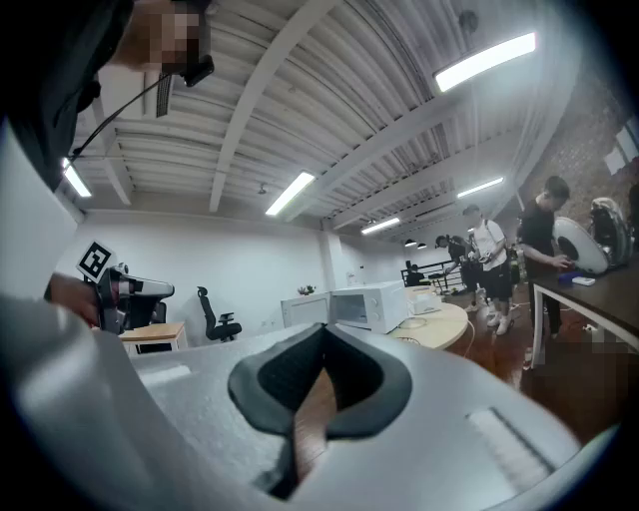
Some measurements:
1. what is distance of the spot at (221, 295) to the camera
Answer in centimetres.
238.2 cm or so.
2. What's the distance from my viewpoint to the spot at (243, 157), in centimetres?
Roughly 175.7 cm.
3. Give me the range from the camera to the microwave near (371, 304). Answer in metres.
About 0.698 m.
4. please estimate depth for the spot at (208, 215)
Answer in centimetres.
Approximately 240.7 cm.
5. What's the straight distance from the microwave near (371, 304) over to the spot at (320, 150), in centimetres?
Looks like 213.8 cm.
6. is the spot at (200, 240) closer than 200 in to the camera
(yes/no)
yes
